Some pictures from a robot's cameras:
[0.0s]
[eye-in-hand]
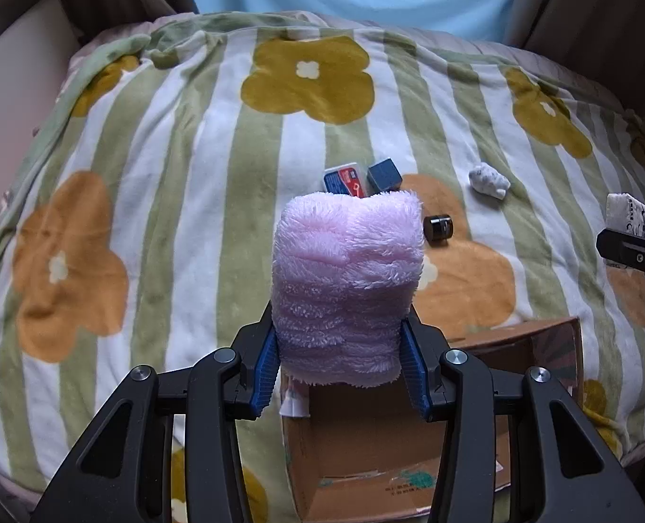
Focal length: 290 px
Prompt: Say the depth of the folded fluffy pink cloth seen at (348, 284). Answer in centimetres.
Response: 9.3 centimeters

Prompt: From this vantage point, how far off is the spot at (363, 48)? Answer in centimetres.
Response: 52.3 centimeters

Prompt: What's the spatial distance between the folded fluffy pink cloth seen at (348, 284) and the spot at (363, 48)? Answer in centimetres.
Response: 64.6 centimeters

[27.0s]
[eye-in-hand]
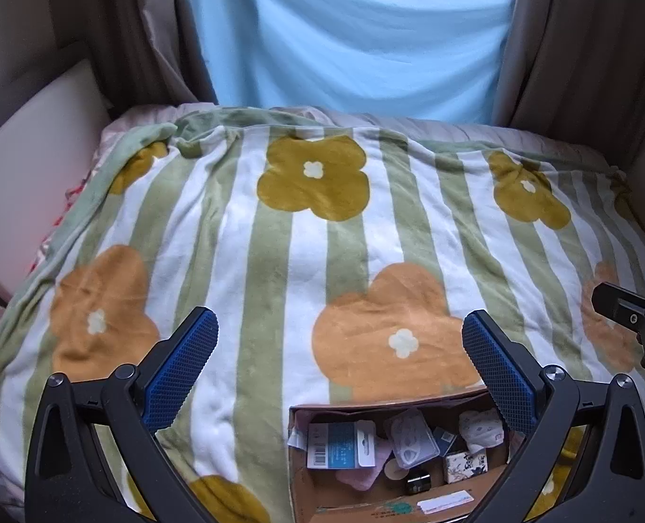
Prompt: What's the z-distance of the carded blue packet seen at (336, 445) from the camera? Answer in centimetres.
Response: 34.1 centimeters

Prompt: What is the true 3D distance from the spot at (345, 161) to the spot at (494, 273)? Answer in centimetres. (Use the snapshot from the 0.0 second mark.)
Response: 28.1 centimeters

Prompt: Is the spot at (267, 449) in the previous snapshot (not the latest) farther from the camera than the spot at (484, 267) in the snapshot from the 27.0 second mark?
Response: No

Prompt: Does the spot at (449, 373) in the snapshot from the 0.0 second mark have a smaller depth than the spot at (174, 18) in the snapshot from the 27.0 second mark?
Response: Yes

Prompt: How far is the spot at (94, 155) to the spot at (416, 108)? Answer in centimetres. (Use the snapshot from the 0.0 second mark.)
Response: 59.0 centimeters

